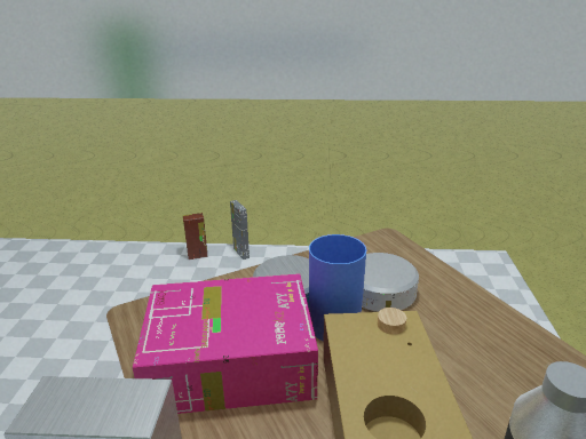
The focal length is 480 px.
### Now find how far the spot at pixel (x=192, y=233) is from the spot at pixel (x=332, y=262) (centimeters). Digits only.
22

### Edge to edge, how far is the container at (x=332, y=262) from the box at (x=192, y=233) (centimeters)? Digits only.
19

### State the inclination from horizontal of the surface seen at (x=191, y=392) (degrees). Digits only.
90

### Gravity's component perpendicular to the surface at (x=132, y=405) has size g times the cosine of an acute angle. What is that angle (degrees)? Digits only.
0

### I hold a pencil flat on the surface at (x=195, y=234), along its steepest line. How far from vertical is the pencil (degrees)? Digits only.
0

